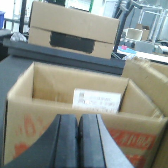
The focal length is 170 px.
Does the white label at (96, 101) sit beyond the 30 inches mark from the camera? no
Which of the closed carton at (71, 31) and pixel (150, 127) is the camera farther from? closed carton at (71, 31)
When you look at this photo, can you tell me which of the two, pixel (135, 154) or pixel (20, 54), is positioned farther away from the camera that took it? pixel (20, 54)
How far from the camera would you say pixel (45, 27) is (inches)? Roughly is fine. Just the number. 36
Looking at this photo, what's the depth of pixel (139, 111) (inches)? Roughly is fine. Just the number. 12
